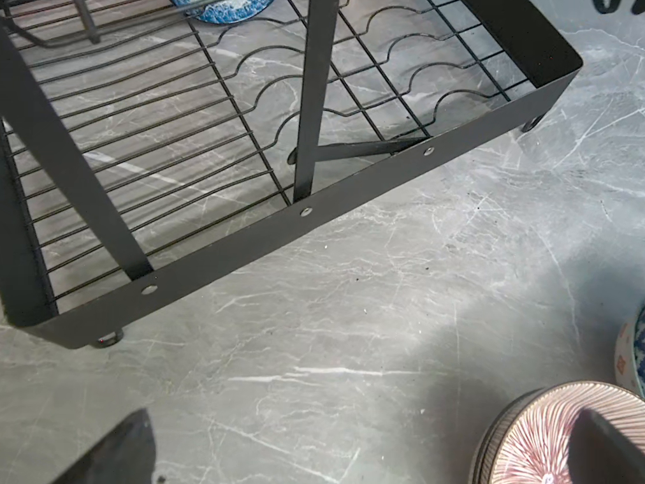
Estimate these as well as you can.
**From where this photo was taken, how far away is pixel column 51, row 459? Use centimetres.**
The camera is 27.1 centimetres from pixel column 51, row 459.

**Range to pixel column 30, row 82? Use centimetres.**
I'd say 11.9 centimetres.

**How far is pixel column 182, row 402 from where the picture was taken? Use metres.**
Close to 0.284 metres.

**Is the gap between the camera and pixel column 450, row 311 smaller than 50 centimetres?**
Yes.

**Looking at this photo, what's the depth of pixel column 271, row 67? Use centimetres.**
Roughly 37.6 centimetres from the viewpoint.

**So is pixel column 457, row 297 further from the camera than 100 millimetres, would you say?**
Yes.

